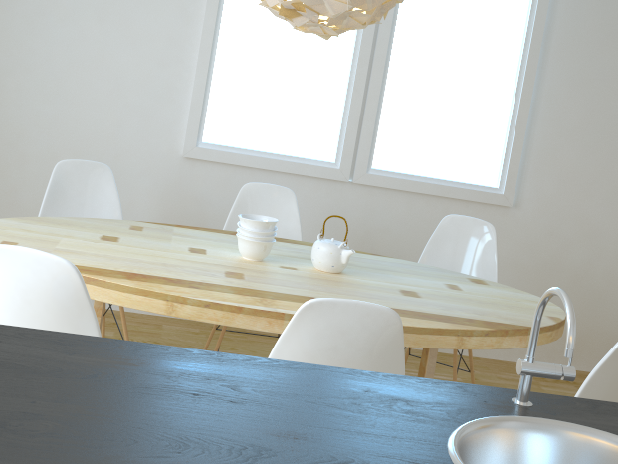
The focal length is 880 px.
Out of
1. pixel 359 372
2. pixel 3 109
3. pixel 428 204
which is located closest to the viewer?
pixel 359 372

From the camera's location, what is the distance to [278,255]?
3.49 meters

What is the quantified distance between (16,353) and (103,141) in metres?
3.53

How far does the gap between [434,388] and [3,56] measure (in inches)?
149

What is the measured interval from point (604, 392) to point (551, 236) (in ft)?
8.83

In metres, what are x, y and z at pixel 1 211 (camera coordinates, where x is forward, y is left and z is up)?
(4.75, 1.66, 0.11)

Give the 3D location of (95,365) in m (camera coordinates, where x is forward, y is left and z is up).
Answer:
(1.35, 0.32, -0.20)

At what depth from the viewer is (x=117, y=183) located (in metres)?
4.79

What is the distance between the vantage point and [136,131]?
4753mm

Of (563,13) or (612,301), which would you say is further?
(612,301)

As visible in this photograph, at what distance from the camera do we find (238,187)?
4.88 metres

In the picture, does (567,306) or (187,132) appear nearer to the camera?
(567,306)

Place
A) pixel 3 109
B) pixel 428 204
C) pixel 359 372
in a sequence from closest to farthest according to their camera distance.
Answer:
pixel 359 372, pixel 3 109, pixel 428 204

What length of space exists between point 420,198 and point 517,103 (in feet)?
2.53

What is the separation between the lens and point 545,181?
507 centimetres

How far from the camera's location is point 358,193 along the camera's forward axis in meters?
4.96

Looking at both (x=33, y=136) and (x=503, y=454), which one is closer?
(x=503, y=454)

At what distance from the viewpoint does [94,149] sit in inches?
187

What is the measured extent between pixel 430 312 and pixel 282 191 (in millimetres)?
1424

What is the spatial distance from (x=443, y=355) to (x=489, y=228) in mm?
1162

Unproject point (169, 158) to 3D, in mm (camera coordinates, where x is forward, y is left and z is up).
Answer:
(4802, 763, 400)

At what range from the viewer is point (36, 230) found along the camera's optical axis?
320cm

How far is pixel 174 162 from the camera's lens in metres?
4.81
